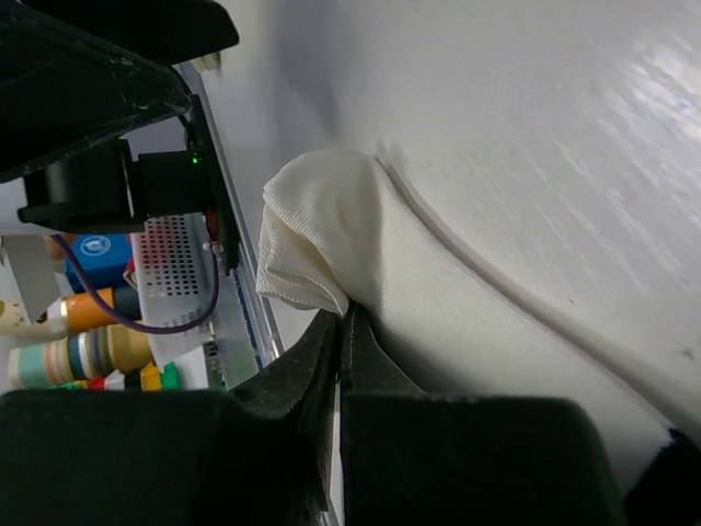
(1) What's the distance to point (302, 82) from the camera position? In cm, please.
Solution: That's 17.1 cm.
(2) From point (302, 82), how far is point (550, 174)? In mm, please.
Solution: I get 126 mm.
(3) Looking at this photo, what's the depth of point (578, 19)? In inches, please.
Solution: Roughly 2.5 in.
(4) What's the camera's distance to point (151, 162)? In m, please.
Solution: The camera is 0.396 m from point (151, 162).
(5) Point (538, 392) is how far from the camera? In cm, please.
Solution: Somewhere near 8.3 cm.
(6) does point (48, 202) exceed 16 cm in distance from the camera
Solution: Yes.
